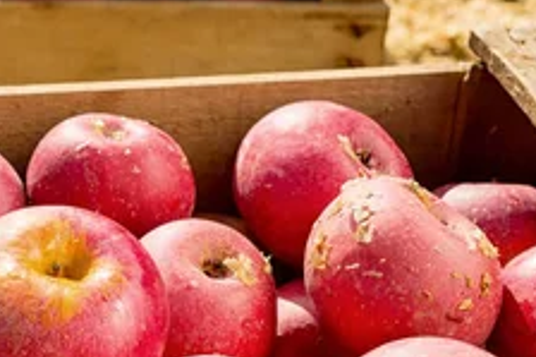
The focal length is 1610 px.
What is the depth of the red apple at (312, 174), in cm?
70.0
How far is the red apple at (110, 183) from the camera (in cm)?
67.8
